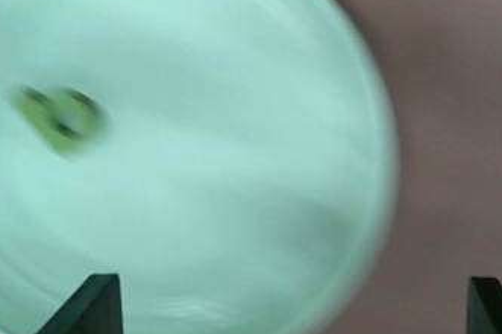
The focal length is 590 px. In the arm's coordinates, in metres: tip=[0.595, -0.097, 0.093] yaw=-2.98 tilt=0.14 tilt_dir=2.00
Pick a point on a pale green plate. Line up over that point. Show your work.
Pale green plate: at (116, 87)
Where the gripper would land: (298, 184)
Error right in the image ≈ -0.075 m
Error up in the image ≈ 0.045 m
Image right, in the arm's axes = (cos(yaw), sin(yaw)) = (cos(-2.98), sin(-2.98)) = (-0.987, -0.161)
Image up, in the arm's axes = (-sin(yaw), cos(yaw)) = (0.161, -0.987)
Move = error right · image right + error up · image up = -0.075 · (-0.987, -0.161) + 0.045 · (0.161, -0.987) = (0.081, -0.032) m
Goal = tip + move = (0.595, -0.097) + (0.081, -0.032) = (0.676, -0.129) m
Distance to move = √(0.081² + (-0.032)²) = 0.087 m
Lined up already (within 0.02 m)? 0.087 ≥ 0.02, so no
